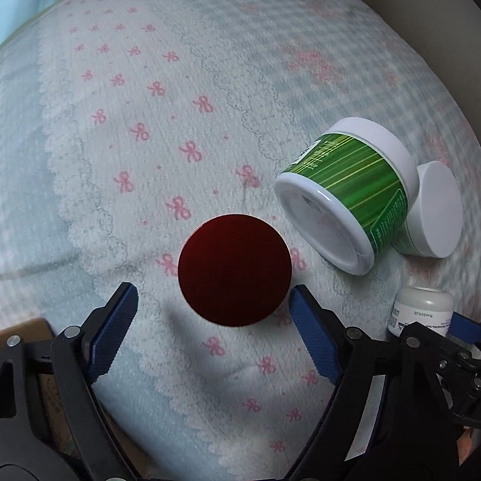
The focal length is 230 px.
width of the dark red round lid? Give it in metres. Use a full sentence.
The estimated width of the dark red round lid is 0.050 metres.
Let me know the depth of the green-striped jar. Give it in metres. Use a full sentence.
The green-striped jar appears at a camera distance of 0.075 metres.
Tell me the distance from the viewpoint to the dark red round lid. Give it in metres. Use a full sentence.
Seen from the camera, the dark red round lid lies at a depth of 0.095 metres.
